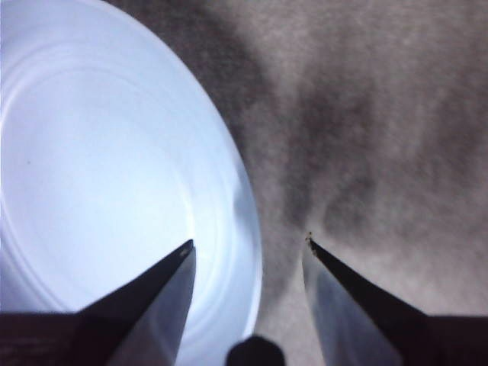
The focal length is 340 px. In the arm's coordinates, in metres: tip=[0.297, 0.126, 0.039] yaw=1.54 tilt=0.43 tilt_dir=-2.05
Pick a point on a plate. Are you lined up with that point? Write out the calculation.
Plate: pixel (123, 168)
Spot straight below the gripper: (279, 236)
Error right in the picture ≈ -0.075 m
Error up in the picture ≈ 0.027 m
Picture right, in the arm's axes = (cos(yaw), sin(yaw)) = (cos(1.54), sin(1.54)) = (0.031, 1.000)
Picture up, in the arm's axes = (-sin(yaw), cos(yaw)) = (-1.000, 0.031)
Move = error right * picture right + error up * picture up = -0.075 * (0.031, 1.000) + 0.027 * (-1.000, 0.031) = (-0.029, -0.074) m
New position = tip + move = (0.297, 0.126) + (-0.029, -0.074) = (0.268, 0.052) m
Length of the move = sqrt((-0.029)^2 + (-0.074)^2) = 0.079 m
Lined up (within 0.02 m)? 0.079 >= 0.02, so no
